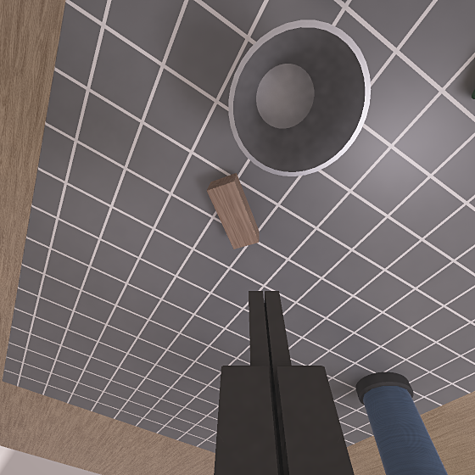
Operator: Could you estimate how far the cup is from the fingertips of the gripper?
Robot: 19.3 centimeters
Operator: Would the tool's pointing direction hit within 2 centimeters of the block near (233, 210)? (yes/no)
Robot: no
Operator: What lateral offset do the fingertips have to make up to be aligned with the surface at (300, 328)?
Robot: right 8.3 centimeters
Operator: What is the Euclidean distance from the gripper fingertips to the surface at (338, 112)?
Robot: 14.4 centimeters
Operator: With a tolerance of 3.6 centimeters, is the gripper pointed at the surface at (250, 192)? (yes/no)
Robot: yes
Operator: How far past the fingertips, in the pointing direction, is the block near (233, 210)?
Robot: 15.0 centimeters
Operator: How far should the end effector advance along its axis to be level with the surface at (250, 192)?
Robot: 17.6 centimeters
